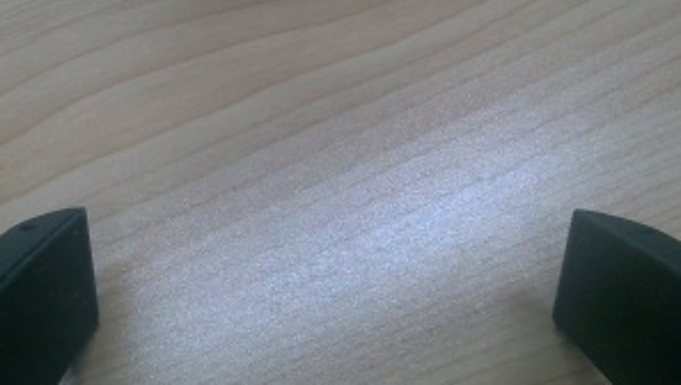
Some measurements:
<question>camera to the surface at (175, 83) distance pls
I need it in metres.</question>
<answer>~0.156 metres</answer>
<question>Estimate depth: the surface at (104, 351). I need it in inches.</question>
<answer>~4.0 inches</answer>
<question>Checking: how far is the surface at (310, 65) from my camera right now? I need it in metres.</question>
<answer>~0.164 metres</answer>
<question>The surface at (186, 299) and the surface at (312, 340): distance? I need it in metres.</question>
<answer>~0.033 metres</answer>
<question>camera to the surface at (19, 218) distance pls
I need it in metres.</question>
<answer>~0.128 metres</answer>
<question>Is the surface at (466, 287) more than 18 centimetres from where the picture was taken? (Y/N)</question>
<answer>N</answer>
